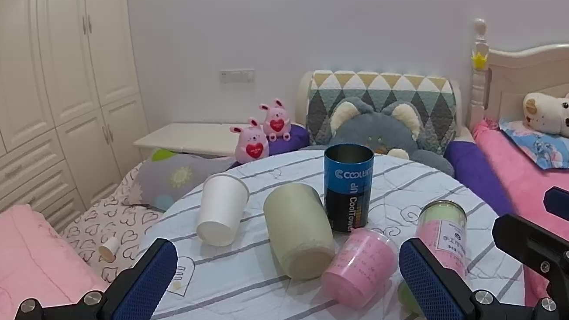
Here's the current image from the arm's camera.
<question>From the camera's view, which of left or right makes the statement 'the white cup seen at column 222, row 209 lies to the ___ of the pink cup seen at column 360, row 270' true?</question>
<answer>left</answer>
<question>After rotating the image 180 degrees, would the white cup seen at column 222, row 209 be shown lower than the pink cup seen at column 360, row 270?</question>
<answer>yes</answer>
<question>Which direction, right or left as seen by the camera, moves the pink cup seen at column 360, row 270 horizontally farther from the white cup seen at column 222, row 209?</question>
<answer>right</answer>
